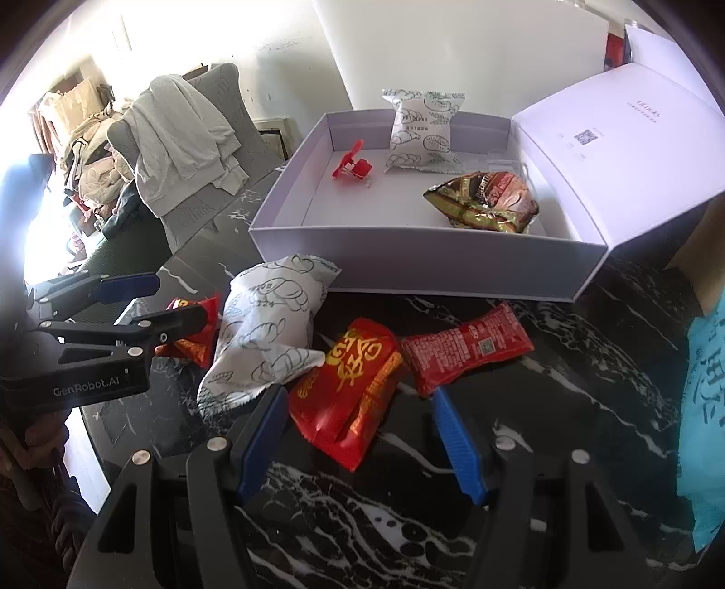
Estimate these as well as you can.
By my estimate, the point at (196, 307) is 15 cm from the camera.
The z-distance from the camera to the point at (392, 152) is 25 cm.
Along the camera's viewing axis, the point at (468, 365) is 15 cm out.
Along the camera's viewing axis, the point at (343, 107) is 59 cm out.
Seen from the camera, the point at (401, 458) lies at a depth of 13 cm.
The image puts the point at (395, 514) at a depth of 11 cm.
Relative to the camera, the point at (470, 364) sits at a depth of 15 cm.
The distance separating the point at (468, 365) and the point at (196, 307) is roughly 16 cm.
